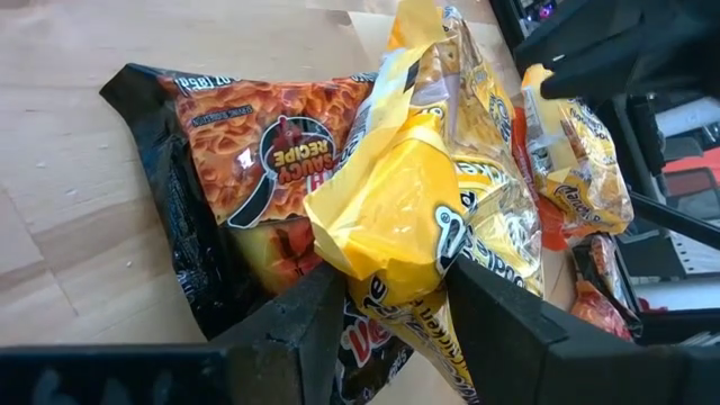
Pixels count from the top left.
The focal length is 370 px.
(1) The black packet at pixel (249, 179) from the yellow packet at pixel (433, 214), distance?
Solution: About 51 mm
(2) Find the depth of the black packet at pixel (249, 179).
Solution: About 102 mm
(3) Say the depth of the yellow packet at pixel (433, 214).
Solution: About 93 mm
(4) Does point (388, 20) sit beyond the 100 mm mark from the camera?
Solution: Yes
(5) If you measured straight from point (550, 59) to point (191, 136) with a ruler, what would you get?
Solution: About 167 mm
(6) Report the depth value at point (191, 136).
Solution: About 98 mm
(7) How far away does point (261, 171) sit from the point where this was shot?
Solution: About 104 mm
